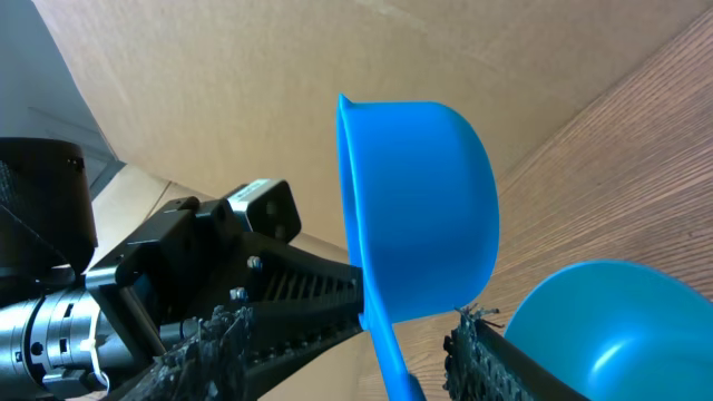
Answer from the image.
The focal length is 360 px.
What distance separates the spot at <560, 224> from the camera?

Approximately 15.3 inches

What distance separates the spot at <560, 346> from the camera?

Approximately 9.8 inches

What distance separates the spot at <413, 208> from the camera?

Approximately 4.3 inches

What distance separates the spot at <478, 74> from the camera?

Approximately 16.5 inches

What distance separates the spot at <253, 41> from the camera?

Approximately 18.5 inches

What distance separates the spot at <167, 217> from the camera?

Approximately 6.0 inches

